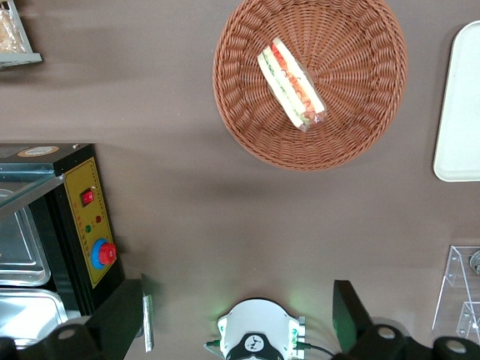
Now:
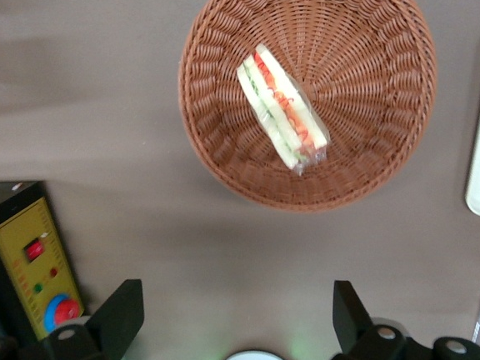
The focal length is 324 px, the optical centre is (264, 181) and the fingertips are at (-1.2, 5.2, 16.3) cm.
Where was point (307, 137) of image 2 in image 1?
[310, 105]
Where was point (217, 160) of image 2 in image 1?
[239, 127]
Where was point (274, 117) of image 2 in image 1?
[286, 91]
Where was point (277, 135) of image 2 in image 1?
[288, 104]
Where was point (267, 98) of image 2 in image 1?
[281, 77]
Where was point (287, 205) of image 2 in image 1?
[292, 164]
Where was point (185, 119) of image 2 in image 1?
[216, 92]
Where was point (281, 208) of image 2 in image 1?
[286, 167]
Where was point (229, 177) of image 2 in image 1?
[248, 140]
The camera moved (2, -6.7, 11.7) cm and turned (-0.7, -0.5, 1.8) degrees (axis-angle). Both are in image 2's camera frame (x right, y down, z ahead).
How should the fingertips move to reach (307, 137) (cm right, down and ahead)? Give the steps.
Match in image 1: (310, 105)
Lens distortion: small
With the camera's turn undone = (310, 105) rotated by (0.7, 0.5, -1.8) degrees = (311, 99)
Disparity in y = 99 - 137 = -38 px
Pixels from centre = 99 - 181 = -82 px
Depth = (focal length * move down - pixels from centre * move ahead) / disparity = (324 * (-6.7) - (-82) * 11.7) / (-38) = (-2170.8 - (-959.4)) / (-38) = -1211.4 / (-38) = 31.9 cm
Right of the camera = (x - centre x) * depth / focal length = (307 - 264) * 31.9 / 324 = 4.2 cm
Down from the camera = (y - centre y) * depth / focal length = (137 - 181) * 31.9 / 324 = -4.3 cm
From the fingertips = (right, down, depth) - fingertips = (4.2, -4.3, 31.9) - (-1.2, 5.2, 16.3) = (5.4, -9.5, 15.6) cm
If I closed now, would that point be between the fingertips? no
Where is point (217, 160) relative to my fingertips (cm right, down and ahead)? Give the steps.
Match in image 1: (239, 127)
Lens distortion: small
With the camera's turn undone = (239, 127) rotated by (0.7, 0.5, -1.8) degrees = (240, 124)
Disparity in y = 124 - 160 = -36 px
Pixels from centre = 124 - 181 = -57 px
Depth = (focal length * move down - pixels from centre * move ahead) / disparity = (324 * (-6.7) - (-57) * 11.7) / (-36) = (-2170.8 - (-666.9)) / (-36) = -1503.9 / (-36) = 41.8 cm
Right of the camera = (x - centre x) * depth / focal length = (217 - 264) * 41.8 / 324 = -6.1 cm
Down from the camera = (y - centre y) * depth / focal length = (160 - 181) * 41.8 / 324 = -2.7 cm
From the fingertips = (right, down, depth) - fingertips = (-6.1, -2.7, 41.8) - (-1.2, 5.2, 16.3) = (-4.9, -7.9, 25.5) cm
If I closed now, would that point be between the fingertips? no
